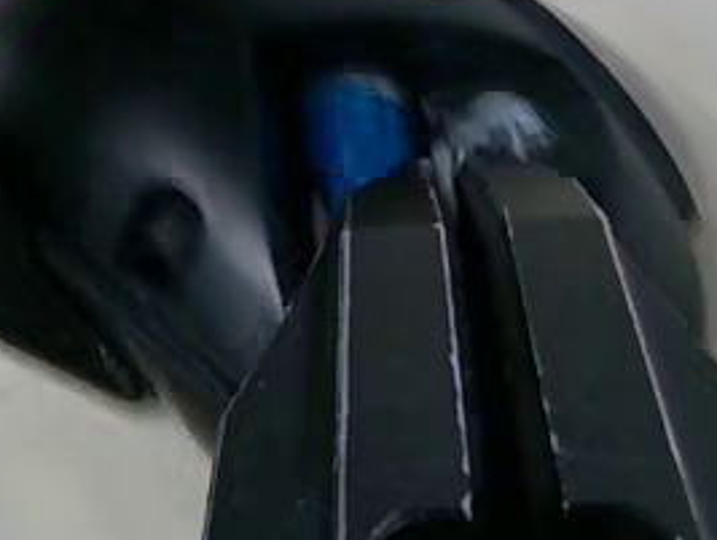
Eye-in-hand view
1. Along the viewing direction, how far away is the receiver at pixel (x=503, y=127)? Round it.
About 11 cm
2. Distance between the spot at (x=337, y=60) and the spot at (x=12, y=283) please
Round it.
About 4 cm
3. Need depth of the spot at (x=38, y=138) from the camera. Round it.
About 11 cm
4. What depth would a depth sensor at the camera report for the spot at (x=25, y=240)? Round it.
About 11 cm
